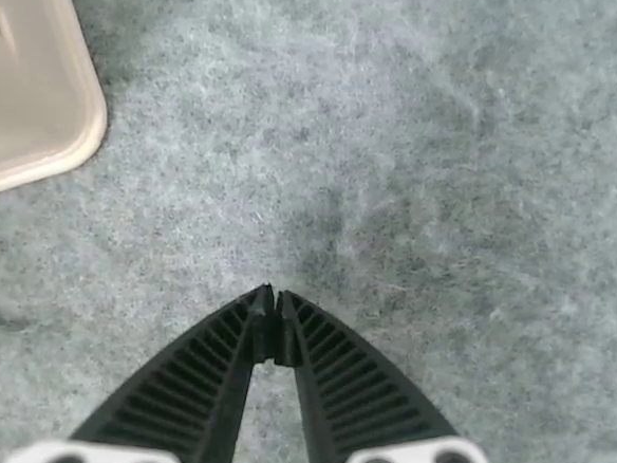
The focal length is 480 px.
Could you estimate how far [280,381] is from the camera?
15.0 centimetres

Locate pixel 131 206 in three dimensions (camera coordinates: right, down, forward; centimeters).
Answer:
(-5.6, -0.8, 15.1)

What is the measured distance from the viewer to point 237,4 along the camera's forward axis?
15.0cm

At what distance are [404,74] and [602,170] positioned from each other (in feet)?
0.22

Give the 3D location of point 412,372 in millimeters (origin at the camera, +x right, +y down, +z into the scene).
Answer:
(32, 43, 149)

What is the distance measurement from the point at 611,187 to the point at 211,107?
12.5cm

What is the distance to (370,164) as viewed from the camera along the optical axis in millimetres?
149

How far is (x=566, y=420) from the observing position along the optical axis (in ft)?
0.49

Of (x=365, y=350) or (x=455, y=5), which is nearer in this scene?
(x=365, y=350)

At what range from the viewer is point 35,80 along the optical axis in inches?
4.54

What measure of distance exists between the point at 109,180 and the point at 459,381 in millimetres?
125

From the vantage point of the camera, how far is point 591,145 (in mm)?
148

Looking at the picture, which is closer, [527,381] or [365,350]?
[365,350]

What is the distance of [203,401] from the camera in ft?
0.30

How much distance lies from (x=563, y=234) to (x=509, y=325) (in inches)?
1.26

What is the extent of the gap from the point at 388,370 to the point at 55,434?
0.377 ft

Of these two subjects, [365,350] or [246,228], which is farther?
[246,228]

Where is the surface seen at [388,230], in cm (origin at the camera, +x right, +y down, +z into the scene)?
(2.5, 0.0, 14.9)

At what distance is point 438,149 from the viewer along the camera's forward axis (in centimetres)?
14.9

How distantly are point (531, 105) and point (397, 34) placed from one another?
0.05 meters

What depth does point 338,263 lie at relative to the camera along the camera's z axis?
0.15 metres
